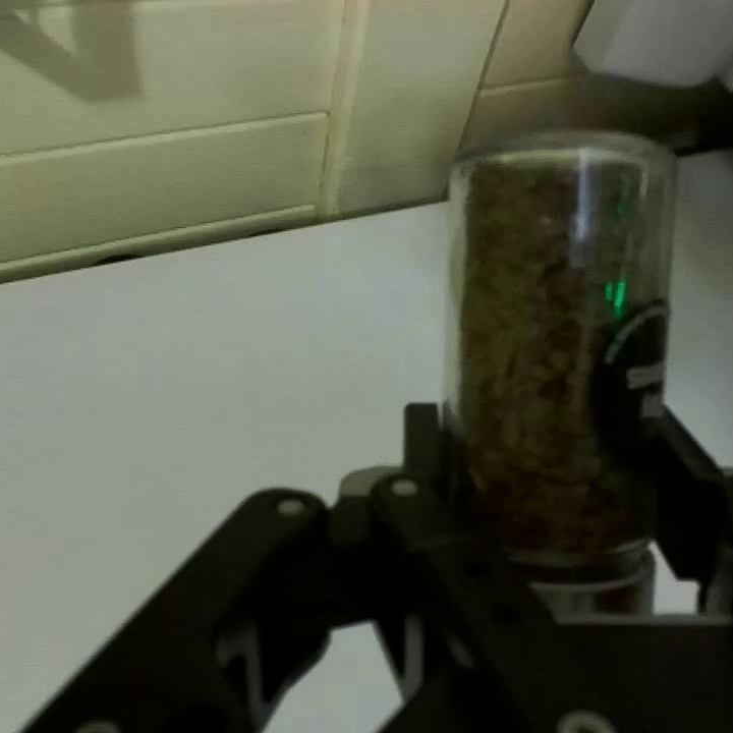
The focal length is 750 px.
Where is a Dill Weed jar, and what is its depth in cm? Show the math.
Position in the image: (564, 194)
Edges: (447, 366), (662, 377)
Apparent span = sqrt((662 - 447)^2 + (377 - 366)^2) = 215 px
Actual span: about 3.8 cm
Depth = focal length * actual span / apparent span = 750 * 3.8 / 215 = 13.3 cm
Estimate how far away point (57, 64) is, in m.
0.39
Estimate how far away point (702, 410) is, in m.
0.43
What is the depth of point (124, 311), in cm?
40.9
